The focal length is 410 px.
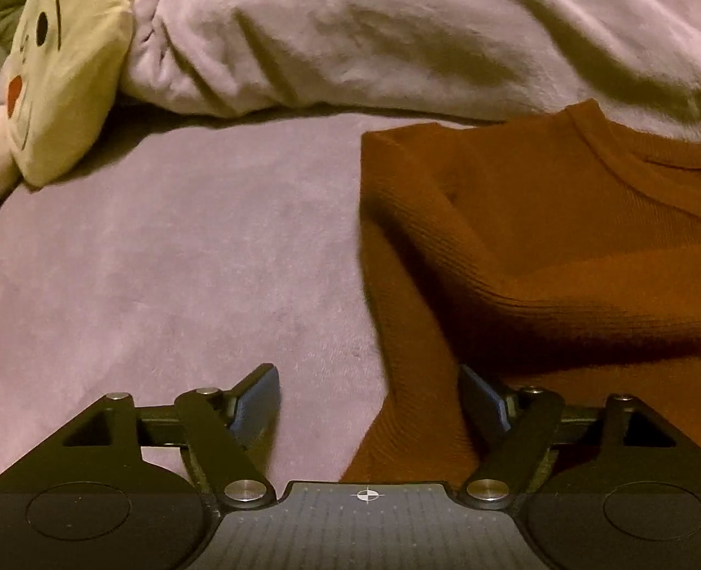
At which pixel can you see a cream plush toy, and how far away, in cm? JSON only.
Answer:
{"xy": [68, 52], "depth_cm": 27.2}

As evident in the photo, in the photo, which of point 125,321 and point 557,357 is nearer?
point 557,357

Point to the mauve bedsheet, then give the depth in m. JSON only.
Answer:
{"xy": [156, 283], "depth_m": 0.221}

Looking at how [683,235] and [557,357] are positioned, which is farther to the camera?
[683,235]

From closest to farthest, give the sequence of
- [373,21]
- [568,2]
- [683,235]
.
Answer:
[683,235]
[568,2]
[373,21]

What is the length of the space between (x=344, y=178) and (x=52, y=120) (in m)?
0.32

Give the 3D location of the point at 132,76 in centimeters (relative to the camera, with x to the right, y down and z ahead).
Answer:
(-21.6, -20.1, 32.4)

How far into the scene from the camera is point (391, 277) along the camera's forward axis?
16.5 cm

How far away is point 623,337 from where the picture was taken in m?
0.11

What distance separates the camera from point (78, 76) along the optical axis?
0.28 meters

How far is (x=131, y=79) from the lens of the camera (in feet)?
1.07

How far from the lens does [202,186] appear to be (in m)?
0.28

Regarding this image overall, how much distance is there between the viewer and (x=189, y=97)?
0.33 meters

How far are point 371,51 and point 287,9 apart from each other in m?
0.08

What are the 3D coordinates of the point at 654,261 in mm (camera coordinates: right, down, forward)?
(125, -9, 135)

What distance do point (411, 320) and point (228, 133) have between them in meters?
0.26

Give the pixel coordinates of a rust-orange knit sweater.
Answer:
(574, 261)

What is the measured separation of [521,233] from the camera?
174 millimetres

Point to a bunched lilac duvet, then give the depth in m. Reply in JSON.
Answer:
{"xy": [420, 19], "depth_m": 0.234}

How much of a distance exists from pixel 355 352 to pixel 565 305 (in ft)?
0.29

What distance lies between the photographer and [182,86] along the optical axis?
1.071 feet
